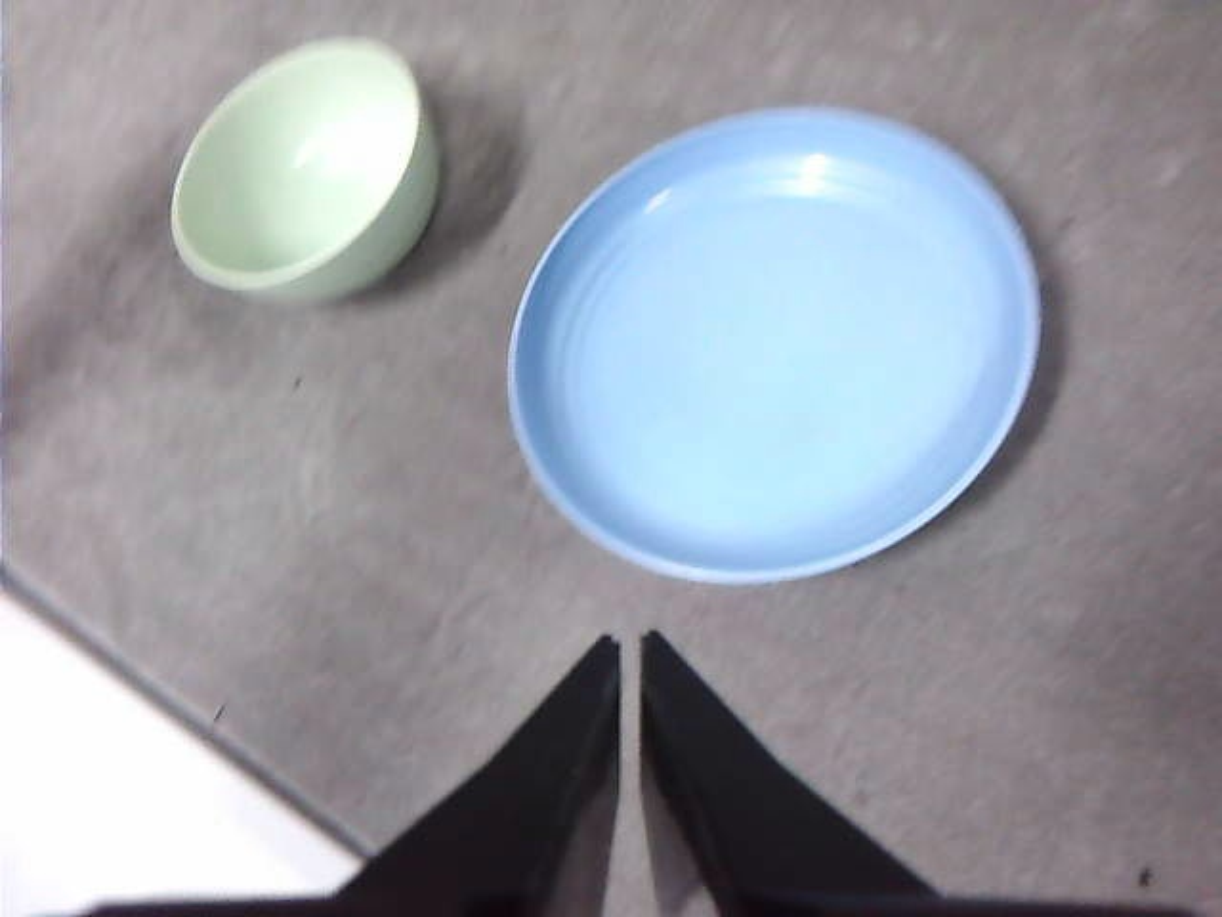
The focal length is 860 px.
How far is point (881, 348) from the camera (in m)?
0.334
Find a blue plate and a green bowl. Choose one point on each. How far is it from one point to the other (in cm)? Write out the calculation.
Blue plate: pixel (774, 344), depth ≈ 34.8 cm
Green bowl: pixel (308, 176), depth ≈ 46.3 cm
Gap in the image plane ≈ 25.3 cm
Depth gap = 46.3 − 34.8 = 11.5 cm
Distance = √(gap in the image plane² + depth gap²) = √(25.3² + 11.5²) = 27.8 cm
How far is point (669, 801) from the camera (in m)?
0.093
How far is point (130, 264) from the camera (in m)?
0.499
